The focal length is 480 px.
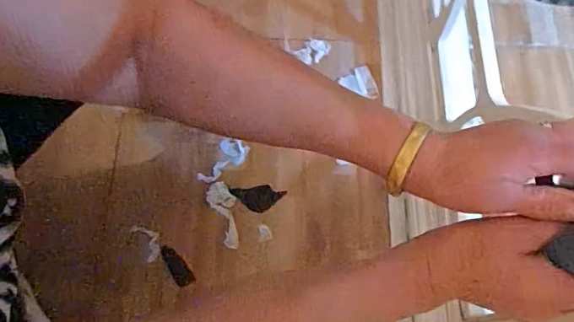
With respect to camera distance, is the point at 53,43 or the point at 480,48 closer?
the point at 53,43

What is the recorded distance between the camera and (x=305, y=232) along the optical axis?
704mm

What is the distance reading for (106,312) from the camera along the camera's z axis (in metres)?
0.661

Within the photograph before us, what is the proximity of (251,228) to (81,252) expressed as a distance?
24.4cm

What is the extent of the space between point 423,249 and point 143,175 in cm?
50.0

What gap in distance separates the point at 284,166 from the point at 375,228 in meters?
0.165

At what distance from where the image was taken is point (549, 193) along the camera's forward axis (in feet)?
1.016

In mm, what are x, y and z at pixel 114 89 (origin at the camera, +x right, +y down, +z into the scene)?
(-122, -51, 341)

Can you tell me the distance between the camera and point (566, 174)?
319 mm

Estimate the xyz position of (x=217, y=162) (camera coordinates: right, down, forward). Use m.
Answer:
(-0.108, 0.002, 0.745)

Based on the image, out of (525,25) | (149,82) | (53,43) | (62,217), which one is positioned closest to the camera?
(53,43)

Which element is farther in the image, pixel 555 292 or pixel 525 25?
pixel 525 25

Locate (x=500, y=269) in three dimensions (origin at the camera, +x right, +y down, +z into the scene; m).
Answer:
(0.138, 0.070, 0.311)

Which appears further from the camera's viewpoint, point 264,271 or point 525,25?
point 525,25

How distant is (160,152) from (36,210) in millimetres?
189

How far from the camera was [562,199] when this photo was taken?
30.7cm

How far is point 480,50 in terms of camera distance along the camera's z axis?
71.2 cm

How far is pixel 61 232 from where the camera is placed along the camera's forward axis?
0.687 meters

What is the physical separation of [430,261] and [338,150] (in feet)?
0.336

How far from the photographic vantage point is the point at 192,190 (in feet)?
2.408

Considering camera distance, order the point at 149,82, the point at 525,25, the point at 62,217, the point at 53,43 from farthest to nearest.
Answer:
the point at 525,25
the point at 62,217
the point at 149,82
the point at 53,43

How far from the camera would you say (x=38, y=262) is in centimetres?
66.6

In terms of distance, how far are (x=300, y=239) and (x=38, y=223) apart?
37.3 cm
